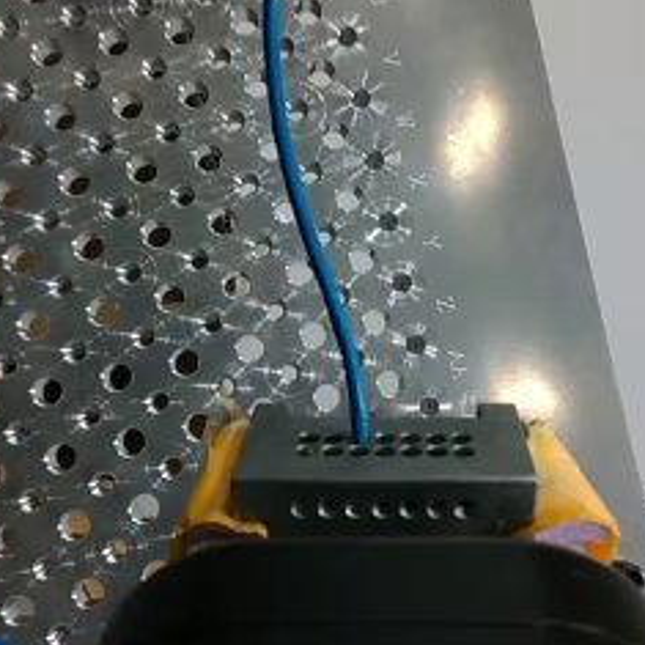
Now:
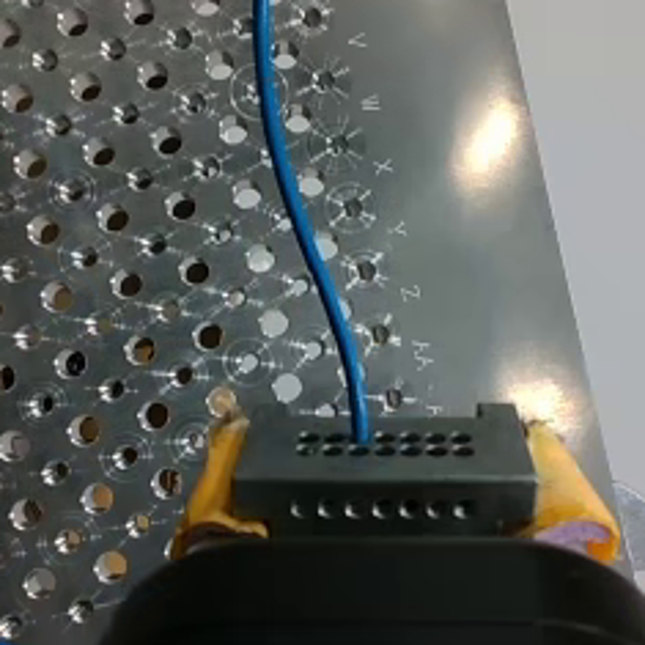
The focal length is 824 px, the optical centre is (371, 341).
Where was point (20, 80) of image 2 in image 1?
[62, 97]
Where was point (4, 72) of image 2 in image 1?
[45, 89]
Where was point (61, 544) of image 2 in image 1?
[109, 554]
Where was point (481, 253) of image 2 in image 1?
[513, 264]
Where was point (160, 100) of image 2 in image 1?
[200, 116]
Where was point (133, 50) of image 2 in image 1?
[172, 67]
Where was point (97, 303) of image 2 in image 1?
[141, 316]
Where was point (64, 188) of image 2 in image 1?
[107, 203]
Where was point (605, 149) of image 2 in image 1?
[629, 161]
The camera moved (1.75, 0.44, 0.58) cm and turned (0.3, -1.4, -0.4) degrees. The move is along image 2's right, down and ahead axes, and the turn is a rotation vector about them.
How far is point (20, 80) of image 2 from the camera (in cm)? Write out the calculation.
In image 1: (62, 97)
Lens distortion: small
With the camera's turn undone = (62, 97) rotated by (-0.3, 1.4, 0.4) degrees = (87, 102)
Parallax in x = 87 - 20 = 67 px
Pixels from centre = 87 - 371 = -284 px
Depth = (focal length · move right - pixels from centre · move ahead) / parallax = (824 · 1.75 - (-284) · 0.58) / 67 = (1442 - (-164.72)) / 67 = 1606.72 / 67 = 24.0 cm
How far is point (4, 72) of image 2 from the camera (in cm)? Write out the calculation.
In image 1: (45, 89)
Lens distortion: small
With the camera's turn undone = (45, 89) rotated by (-0.3, 1.4, 0.4) degrees = (70, 94)
Parallax in x = 70 - 4 = 66 px
Pixels from centre = 70 - 371 = -301 px
Depth = (focal length · move right - pixels from centre · move ahead) / parallax = (824 · 1.75 - (-301) · 0.58) / 66 = (1442 - (-174.58)) / 66 = 1616.58 / 66 = 24.5 cm
